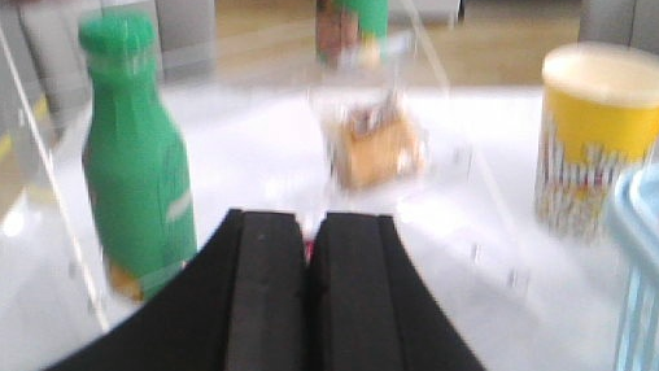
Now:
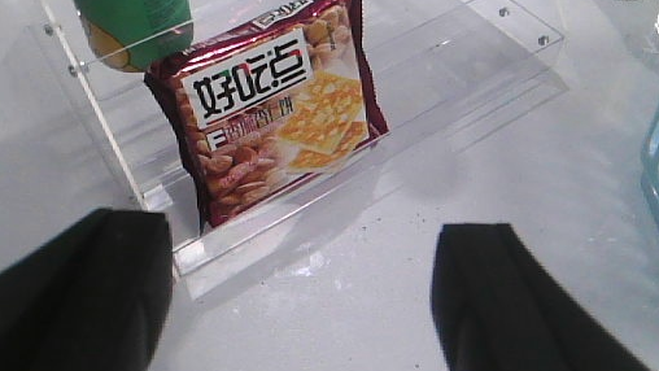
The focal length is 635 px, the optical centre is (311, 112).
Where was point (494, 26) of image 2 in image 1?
[466, 267]
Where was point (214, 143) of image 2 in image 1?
hidden
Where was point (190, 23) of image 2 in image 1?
hidden
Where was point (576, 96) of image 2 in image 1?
[548, 332]
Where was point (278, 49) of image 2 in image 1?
hidden
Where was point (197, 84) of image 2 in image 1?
hidden
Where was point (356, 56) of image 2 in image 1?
hidden
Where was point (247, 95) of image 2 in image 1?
hidden
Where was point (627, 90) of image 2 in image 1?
[593, 326]
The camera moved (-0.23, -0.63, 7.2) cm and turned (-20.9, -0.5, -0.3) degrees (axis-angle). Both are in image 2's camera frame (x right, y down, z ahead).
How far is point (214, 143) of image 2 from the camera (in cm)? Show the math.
Same point in image 1: hidden, so can't triangulate
Estimated depth ≈ 37.8 cm
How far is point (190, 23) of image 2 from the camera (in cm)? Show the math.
Same point in image 1: hidden, so can't triangulate
Estimated depth ≈ 37.8 cm
